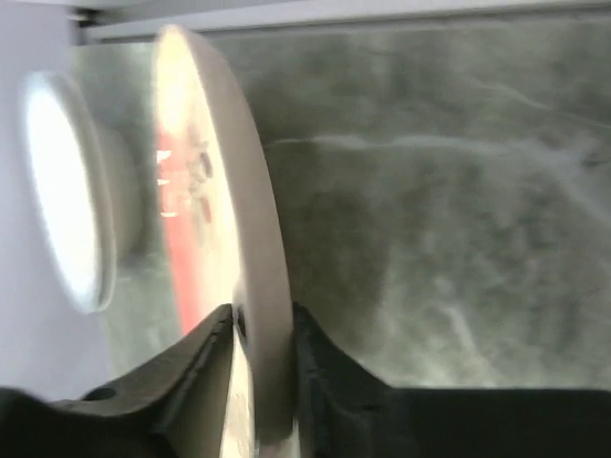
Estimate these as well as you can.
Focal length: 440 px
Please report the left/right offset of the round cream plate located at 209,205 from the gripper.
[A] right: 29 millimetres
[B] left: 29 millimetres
[B] left: 29 millimetres
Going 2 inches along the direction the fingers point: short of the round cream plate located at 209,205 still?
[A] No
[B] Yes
[B] Yes
